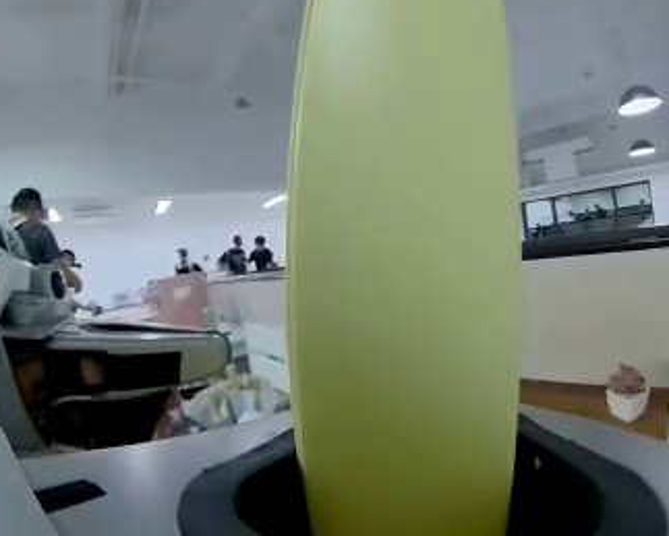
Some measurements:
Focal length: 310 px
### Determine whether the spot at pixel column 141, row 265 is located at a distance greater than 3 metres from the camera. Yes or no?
Yes

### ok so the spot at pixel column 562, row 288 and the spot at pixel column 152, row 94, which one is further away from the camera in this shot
The spot at pixel column 152, row 94

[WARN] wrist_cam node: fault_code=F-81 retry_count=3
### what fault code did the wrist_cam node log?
The wrist_cam node logged fault code F-81.

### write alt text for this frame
A wrist camera view of a bright office, with a tall yellow-green object blocking the middle and a small potted plant off to the right.

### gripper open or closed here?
Can't tell from this view

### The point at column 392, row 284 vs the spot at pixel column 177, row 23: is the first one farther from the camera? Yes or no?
No

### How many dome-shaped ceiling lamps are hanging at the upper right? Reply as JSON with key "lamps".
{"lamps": 2}

